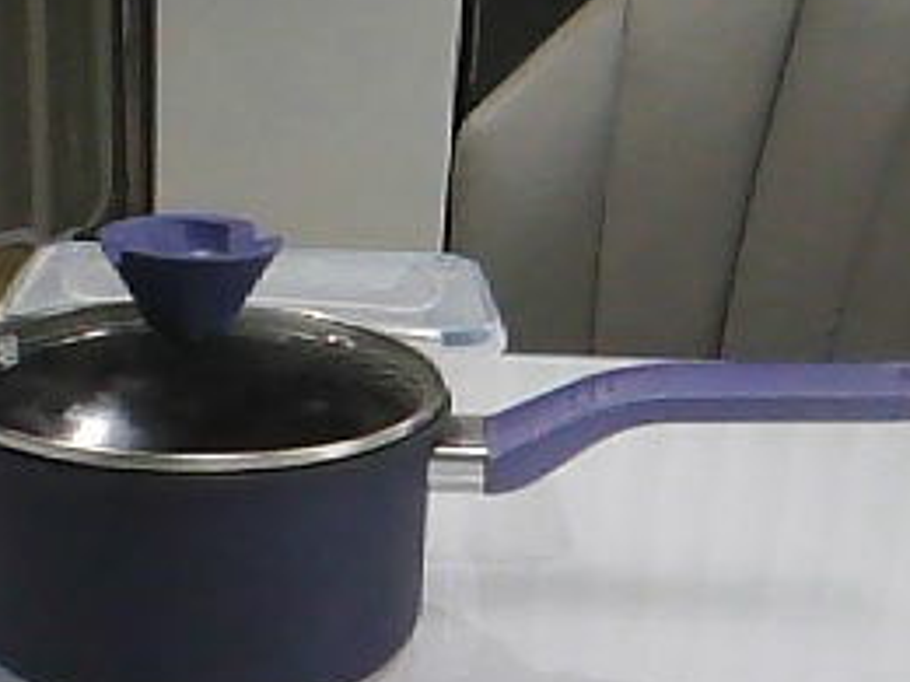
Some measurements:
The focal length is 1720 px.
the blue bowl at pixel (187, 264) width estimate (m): 0.051
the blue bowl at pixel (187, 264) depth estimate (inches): 21.5
